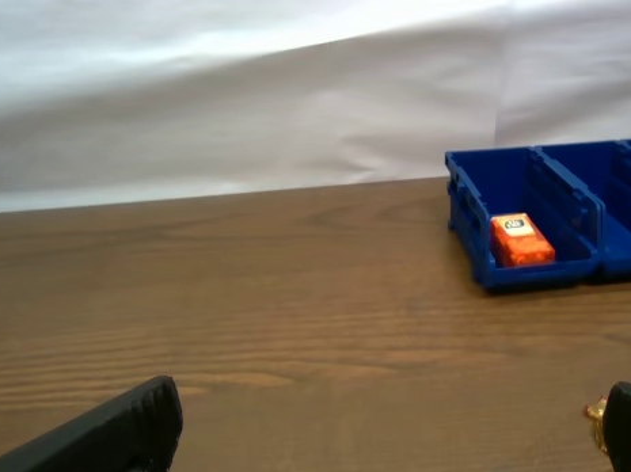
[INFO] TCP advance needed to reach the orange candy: 29 cm
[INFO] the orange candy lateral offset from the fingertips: right by 10 cm
